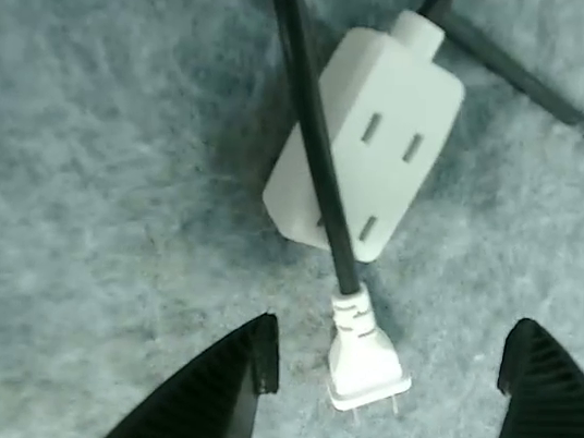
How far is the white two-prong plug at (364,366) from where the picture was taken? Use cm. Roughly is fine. 14 centimetres
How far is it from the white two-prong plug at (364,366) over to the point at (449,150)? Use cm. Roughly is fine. 6 centimetres
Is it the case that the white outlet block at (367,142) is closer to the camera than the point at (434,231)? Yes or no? yes
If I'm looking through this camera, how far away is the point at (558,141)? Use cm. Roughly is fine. 14 centimetres
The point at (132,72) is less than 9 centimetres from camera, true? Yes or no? no
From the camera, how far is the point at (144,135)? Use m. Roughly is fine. 0.12 metres
